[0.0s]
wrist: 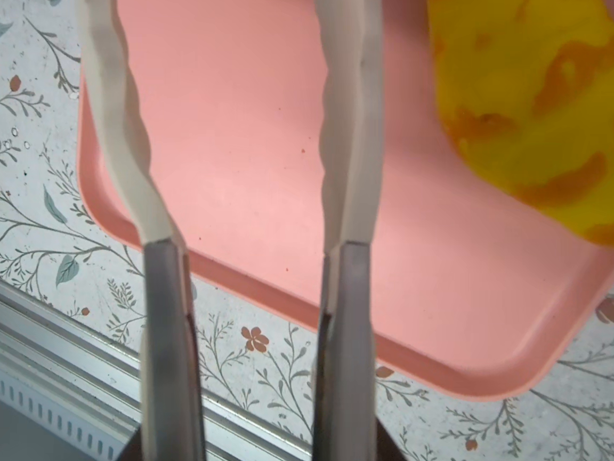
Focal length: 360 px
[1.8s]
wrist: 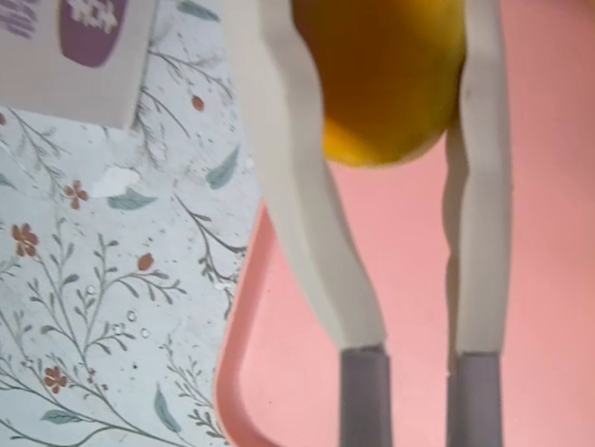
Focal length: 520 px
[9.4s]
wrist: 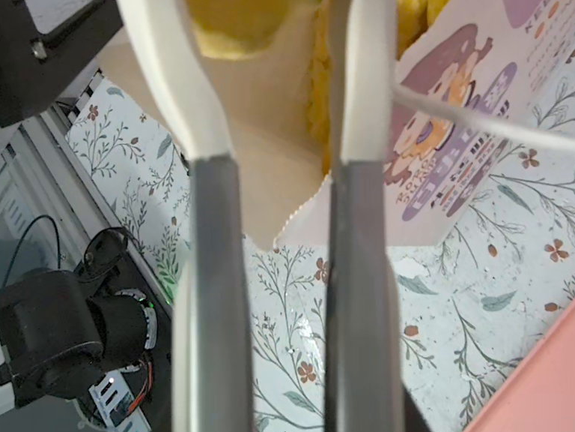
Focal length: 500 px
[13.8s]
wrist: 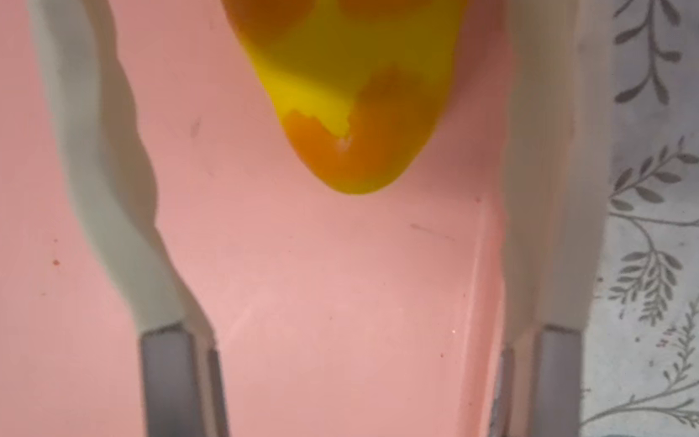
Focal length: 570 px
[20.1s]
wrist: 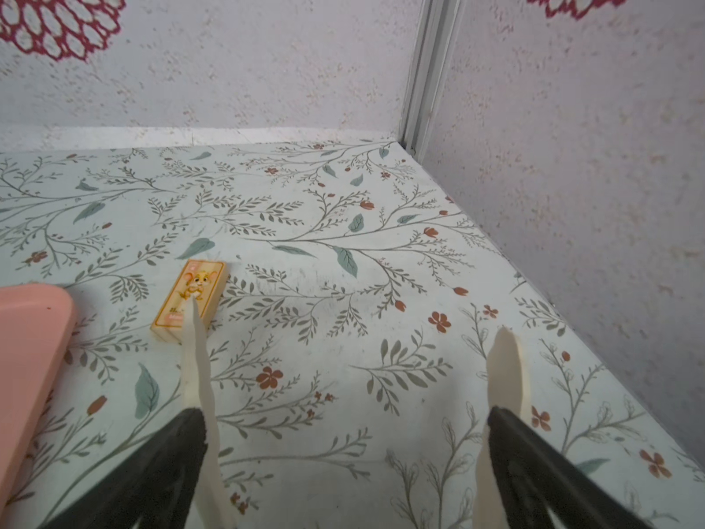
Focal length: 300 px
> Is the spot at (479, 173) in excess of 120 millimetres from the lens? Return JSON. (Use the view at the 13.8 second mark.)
{"value": true}
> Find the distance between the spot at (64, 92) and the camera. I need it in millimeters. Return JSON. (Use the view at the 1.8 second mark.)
{"value_mm": 273}
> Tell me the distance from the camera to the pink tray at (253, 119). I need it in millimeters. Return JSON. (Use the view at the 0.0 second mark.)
{"value_mm": 180}
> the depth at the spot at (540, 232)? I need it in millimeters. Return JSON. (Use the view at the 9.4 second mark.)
{"value_mm": 367}
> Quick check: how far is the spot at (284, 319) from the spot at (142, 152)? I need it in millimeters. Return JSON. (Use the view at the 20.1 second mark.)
{"value_mm": 301}
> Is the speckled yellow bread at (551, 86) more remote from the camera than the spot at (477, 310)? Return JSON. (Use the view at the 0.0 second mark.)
{"value": false}
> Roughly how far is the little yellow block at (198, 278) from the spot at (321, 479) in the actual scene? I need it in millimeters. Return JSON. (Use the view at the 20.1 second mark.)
{"value_mm": 145}
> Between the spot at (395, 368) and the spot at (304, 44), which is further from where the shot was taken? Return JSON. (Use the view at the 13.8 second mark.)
{"value": "spot at (395, 368)"}
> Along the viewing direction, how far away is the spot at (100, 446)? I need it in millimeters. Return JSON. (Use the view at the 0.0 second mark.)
{"value_mm": 301}
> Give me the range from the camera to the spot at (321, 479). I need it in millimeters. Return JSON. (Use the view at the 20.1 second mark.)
{"value_mm": 151}
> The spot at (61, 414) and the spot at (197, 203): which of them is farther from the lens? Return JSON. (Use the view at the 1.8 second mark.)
{"value": "spot at (61, 414)"}
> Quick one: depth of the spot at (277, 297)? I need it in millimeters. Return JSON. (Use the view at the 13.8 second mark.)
{"value_mm": 172}
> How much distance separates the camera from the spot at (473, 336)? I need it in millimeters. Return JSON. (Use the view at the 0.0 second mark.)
{"value_mm": 198}
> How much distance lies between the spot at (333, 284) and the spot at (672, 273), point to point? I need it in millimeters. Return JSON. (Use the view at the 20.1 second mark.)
{"value_mm": 254}
